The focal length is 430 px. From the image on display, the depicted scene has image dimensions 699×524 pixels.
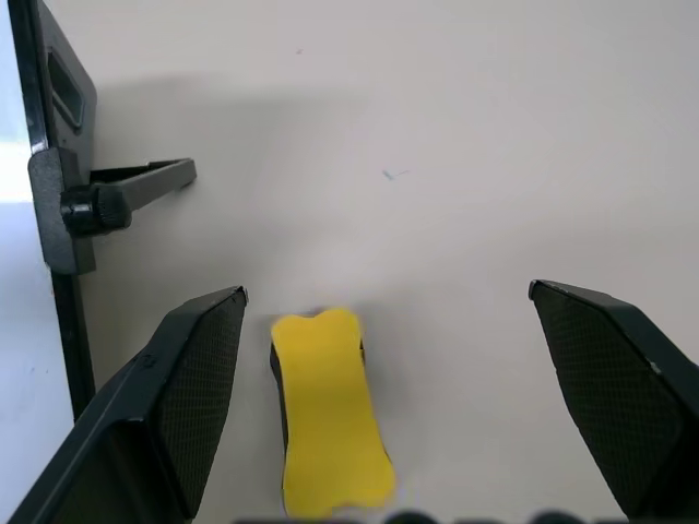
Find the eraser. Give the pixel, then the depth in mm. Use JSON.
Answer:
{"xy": [329, 409], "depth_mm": 153}

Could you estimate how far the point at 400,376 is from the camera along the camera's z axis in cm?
18.0

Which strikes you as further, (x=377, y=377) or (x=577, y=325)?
(x=377, y=377)

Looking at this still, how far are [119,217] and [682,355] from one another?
0.121 meters

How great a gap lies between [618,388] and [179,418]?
0.071 m

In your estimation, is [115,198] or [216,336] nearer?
[216,336]

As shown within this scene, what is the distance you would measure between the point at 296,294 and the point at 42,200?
0.099 metres

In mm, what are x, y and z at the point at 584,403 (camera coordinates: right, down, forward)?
(45, 27, 81)

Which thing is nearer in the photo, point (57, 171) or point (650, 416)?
point (650, 416)

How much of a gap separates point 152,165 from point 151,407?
12.6cm

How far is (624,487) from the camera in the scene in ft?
0.229

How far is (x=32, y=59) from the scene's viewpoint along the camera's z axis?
111 mm

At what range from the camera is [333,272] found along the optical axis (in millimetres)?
187

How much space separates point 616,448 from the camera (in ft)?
0.235

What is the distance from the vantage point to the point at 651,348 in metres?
0.067

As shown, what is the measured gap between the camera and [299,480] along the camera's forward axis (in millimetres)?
143

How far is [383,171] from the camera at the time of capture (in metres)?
0.203

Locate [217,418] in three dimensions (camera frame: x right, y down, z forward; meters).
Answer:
(-0.024, 0.029, 0.080)
